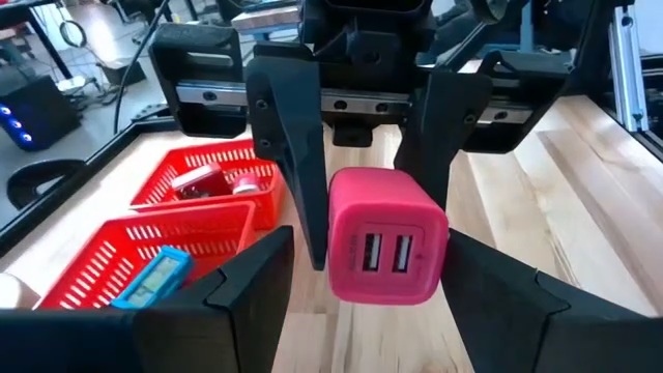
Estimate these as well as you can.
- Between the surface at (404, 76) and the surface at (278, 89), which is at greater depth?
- The surface at (404, 76) is farther.
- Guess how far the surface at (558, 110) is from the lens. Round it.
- It's about 45 centimeters away.
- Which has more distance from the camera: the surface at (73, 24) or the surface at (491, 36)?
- It's the surface at (73, 24).
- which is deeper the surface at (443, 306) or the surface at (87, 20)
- That's the surface at (87, 20).
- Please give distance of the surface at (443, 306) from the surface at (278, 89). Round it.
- roughly 21 centimeters
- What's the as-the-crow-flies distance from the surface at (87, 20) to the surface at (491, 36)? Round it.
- Approximately 423 centimeters.
